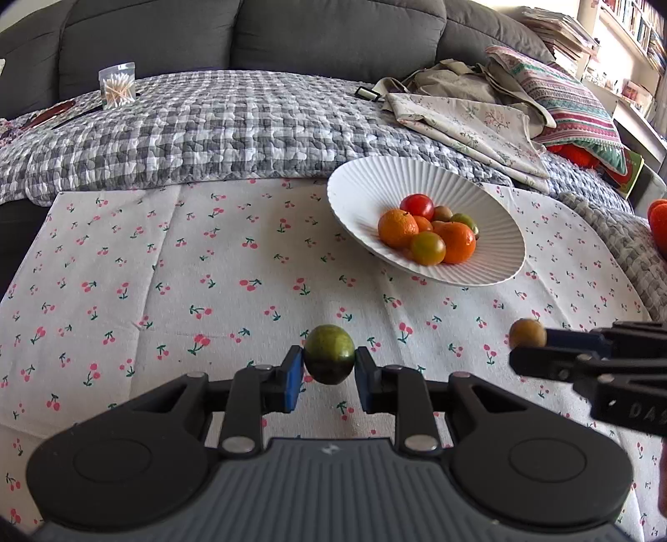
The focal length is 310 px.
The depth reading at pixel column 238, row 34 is 62.6 cm.
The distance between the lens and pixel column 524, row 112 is 50.3 cm.
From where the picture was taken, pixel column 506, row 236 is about 29.6 cm away.
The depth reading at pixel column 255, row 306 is 23.6 cm.
